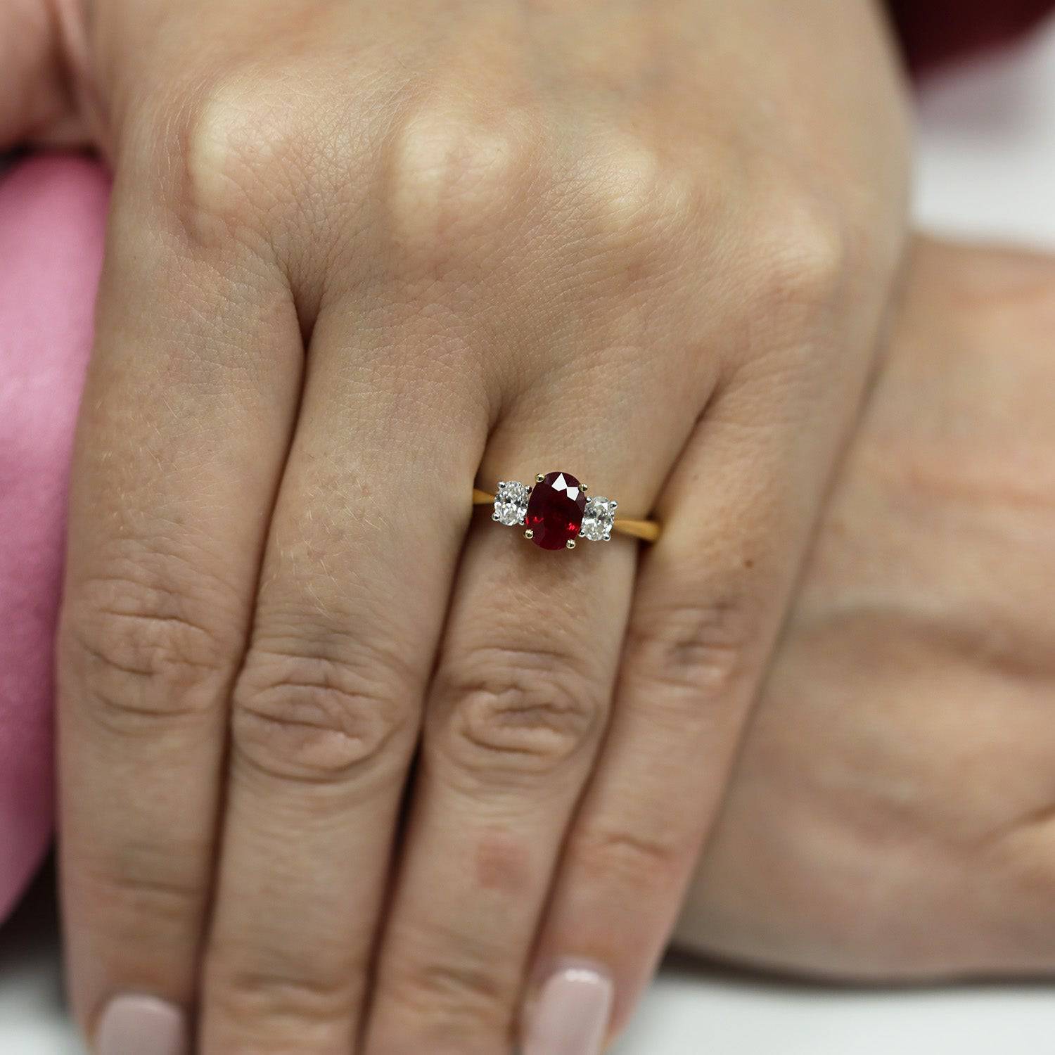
Query: How far back from the lens is the red gemstone in centimeters? No need to be exact.
Result: 16
Query: I'd like the distance from the camera to the ring at pixel 559,513. Answer in centimeters. No need to be exact.
Result: 16
